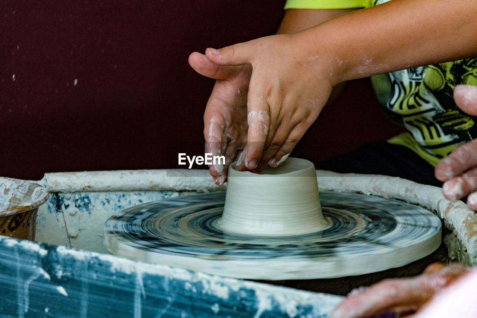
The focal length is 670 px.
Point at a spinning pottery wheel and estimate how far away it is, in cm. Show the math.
Location: (276, 251)
Opposite edges: (107, 236), (438, 236)
Apparent size = 438 - 107 = 331 px
Actual size ~ 30.9 cm
Depth = focal length * actual size / apparent size = 670 * 30.9 / 331 = 62.5 cm
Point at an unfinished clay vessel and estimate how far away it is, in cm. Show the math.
Location: (274, 200)
Opposite edges: (224, 207), (318, 195)
Apparent size = sqrt((318 - 224)**2 + (207 - 195)**2) = 95 px
Actual size ~ 9.3 cm
Depth = focal length * actual size / apparent size = 670 * 9.3 / 95 = 65.6 cm
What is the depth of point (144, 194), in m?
0.829
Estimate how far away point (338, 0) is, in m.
0.866
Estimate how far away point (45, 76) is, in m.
0.967
